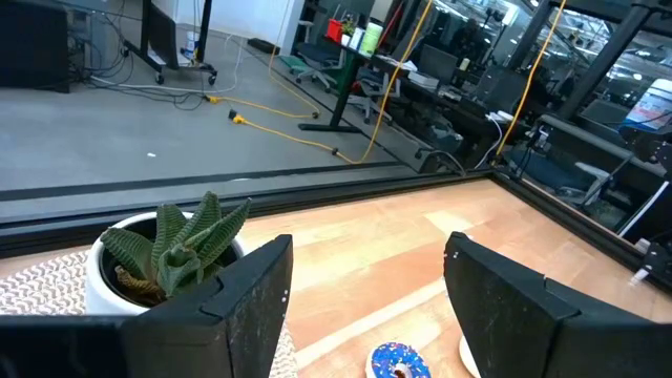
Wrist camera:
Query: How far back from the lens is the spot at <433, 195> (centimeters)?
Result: 55.9 cm
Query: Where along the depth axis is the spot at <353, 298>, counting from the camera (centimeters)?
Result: 29.8 cm
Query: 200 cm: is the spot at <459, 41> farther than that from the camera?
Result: yes
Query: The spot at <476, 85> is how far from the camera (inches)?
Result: 105.3 in
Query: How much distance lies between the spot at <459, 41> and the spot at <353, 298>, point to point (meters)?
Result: 3.216 m
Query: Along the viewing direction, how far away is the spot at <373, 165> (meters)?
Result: 2.949 m
